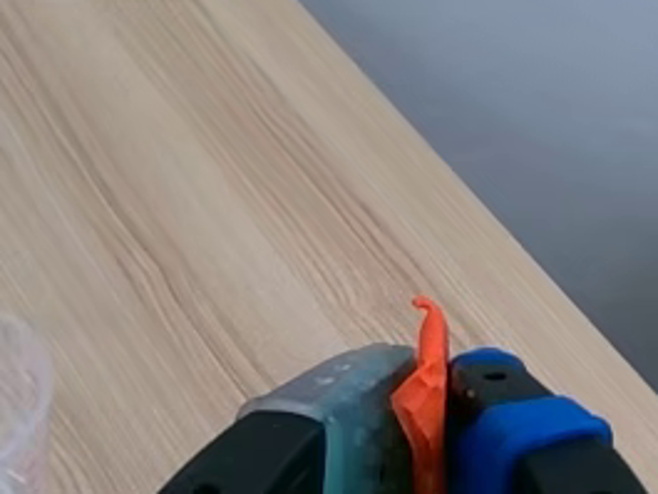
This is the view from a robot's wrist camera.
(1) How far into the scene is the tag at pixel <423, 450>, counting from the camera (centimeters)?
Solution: approx. 11.9 cm
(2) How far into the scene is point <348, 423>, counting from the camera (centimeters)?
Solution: approx. 10.6 cm
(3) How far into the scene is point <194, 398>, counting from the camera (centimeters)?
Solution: approx. 50.5 cm
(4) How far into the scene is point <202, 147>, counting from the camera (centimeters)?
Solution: approx. 64.3 cm
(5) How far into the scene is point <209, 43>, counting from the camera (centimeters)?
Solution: approx. 72.4 cm
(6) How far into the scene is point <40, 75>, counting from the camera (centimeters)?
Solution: approx. 66.7 cm
